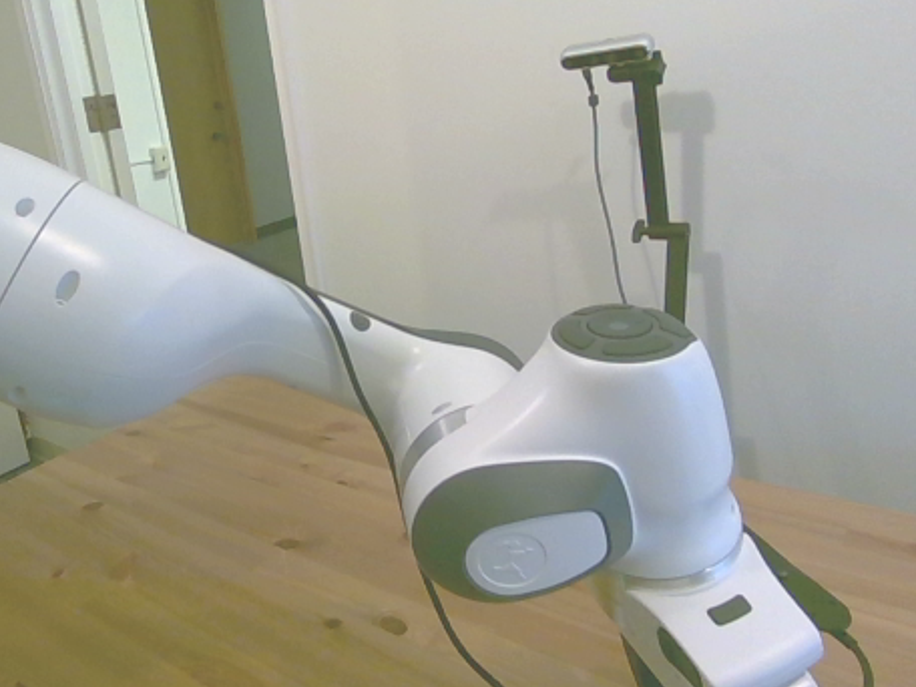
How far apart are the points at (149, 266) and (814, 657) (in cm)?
36.5
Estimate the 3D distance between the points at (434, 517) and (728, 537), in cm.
15.7
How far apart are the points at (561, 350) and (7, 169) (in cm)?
27.0
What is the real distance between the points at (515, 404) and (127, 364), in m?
0.19
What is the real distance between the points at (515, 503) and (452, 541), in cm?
3.6
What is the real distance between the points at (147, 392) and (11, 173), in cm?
11.2
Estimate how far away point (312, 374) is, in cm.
47.8
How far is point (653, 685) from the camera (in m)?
0.55
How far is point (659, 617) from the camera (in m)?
0.41
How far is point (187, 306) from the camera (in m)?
0.36
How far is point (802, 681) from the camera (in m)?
0.39
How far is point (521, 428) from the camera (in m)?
0.39
